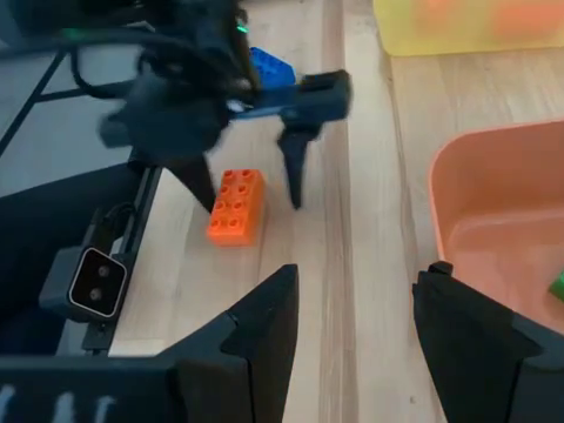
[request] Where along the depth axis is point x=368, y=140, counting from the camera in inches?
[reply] 13.0 inches
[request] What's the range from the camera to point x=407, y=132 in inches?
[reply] 12.7 inches
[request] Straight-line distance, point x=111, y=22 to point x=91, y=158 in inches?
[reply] 74.0 inches
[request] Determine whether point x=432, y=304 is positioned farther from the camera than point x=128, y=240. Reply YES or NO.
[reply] NO
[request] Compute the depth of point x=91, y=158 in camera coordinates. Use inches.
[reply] 74.8 inches
